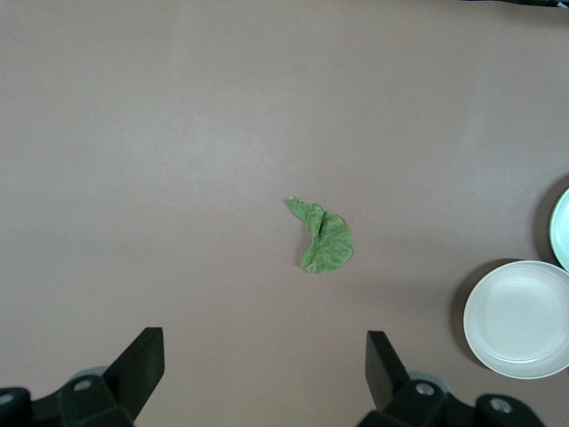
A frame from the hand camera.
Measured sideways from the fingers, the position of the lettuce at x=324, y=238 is 75 mm to the right.
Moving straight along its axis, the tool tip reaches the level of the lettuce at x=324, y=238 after 434 mm.
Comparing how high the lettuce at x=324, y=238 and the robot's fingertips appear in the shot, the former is higher.
